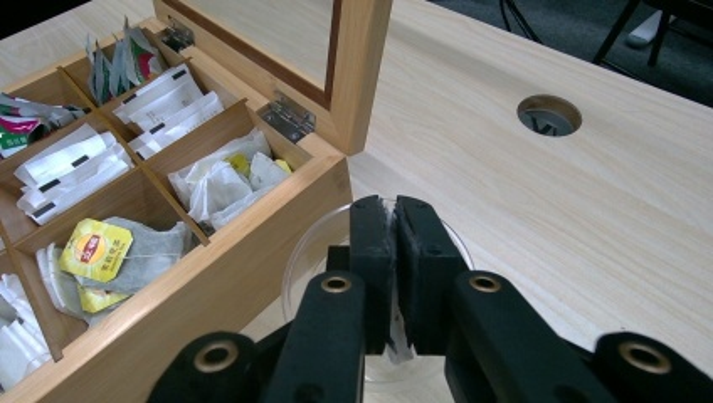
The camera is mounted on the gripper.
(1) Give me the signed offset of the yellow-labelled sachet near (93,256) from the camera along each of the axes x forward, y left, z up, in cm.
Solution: [18.5, 13.4, -2.8]
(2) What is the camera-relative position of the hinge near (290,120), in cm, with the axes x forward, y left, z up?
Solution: [21.3, 3.8, 4.7]
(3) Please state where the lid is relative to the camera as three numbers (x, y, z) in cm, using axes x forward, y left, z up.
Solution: [38.1, 5.8, 16.1]
